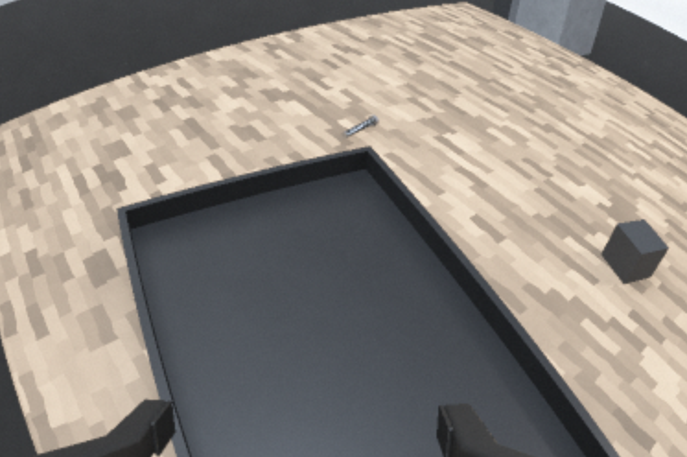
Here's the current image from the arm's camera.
**Question:** lateral offset of the block from the end effector's fingertips. (in centimetres) Roughly is fine. Say it as you would aloud.
**Answer:** right: twenty centimetres

**Question:** How far away along the pointing direction is the bolt from the gripper fingertips? (in centimetres) Roughly is fine. Say it as you would aloud.
**Answer:** twenty-seven centimetres

**Question:** Under 6 centimetres from my fingertips to the tray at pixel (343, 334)? Reply YES or NO.
**Answer:** NO

**Question:** In the photo, does the bolt appear to the left of the hand? Reply YES or NO.
**Answer:** NO

**Question:** how far to strafe and how far to raise or lower to aim at the spot at pixel (588, 421)
(in centimetres) Roughly is fine. Say it as you would aloud.
**Answer:** right: thirteen centimetres; down: three centimetres

**Question:** How far must I push the gripper forward so the fingertips line up with the block? (in centimetres) Roughly is fine. Say it as you would aloud.
**Answer:** fourteen centimetres

